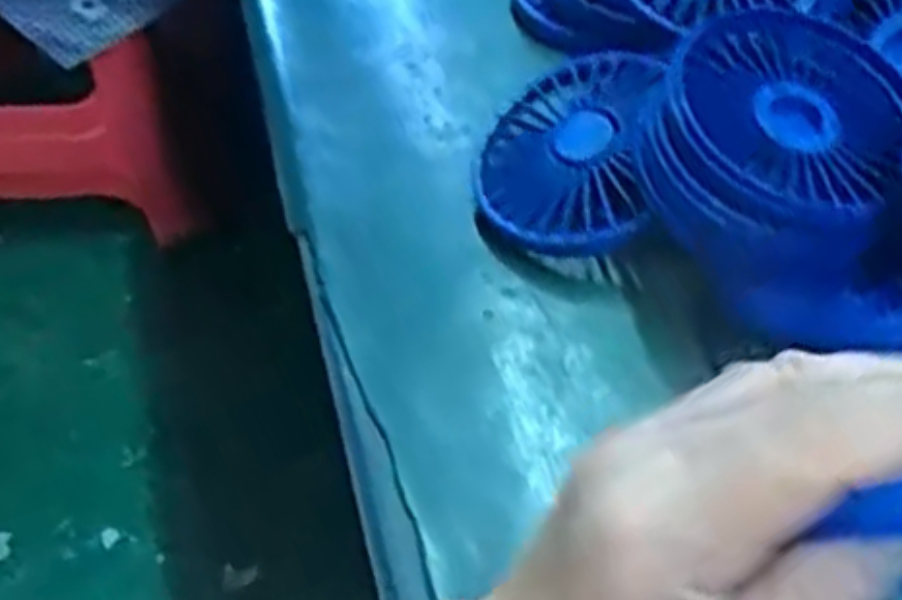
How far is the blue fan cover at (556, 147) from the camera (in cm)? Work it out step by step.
Edges: (570, 60), (570, 267)
True span ≈ 7.6 cm
Span in the image = 267 − 60 = 207 px
Focal length ≈ 1250 px
Distance = focal length × true span / span in the image = 1250 × 7.6 / 207 = 45.9 cm
